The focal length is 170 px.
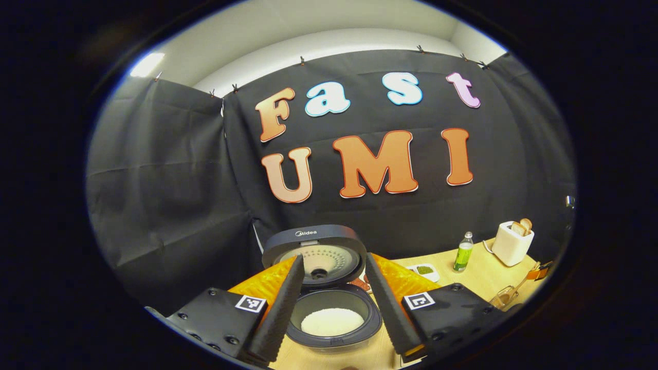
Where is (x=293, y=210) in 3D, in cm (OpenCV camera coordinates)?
(-21.7, 16.2, 96.1)

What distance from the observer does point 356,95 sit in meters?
0.704

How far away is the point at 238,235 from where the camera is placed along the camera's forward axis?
0.897m

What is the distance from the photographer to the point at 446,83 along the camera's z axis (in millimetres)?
497

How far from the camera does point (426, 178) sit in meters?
0.628

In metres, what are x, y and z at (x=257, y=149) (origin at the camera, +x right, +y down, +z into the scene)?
(-0.475, -0.278, 0.975)

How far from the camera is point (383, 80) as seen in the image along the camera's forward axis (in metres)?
0.634

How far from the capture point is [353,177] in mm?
771

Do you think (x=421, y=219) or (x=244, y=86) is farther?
(x=244, y=86)

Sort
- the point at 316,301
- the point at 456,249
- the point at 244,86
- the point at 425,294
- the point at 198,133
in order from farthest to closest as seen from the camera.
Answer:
the point at 244,86
the point at 198,133
the point at 456,249
the point at 316,301
the point at 425,294

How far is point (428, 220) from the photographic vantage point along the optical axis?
0.634 m

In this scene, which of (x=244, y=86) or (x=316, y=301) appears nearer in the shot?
(x=316, y=301)

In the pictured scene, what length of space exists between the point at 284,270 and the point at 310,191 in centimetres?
78.1

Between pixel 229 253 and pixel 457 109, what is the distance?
4.901 feet

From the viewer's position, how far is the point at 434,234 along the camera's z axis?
62.7 cm

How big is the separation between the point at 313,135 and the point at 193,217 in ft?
2.605

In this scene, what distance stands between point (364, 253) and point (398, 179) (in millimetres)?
482
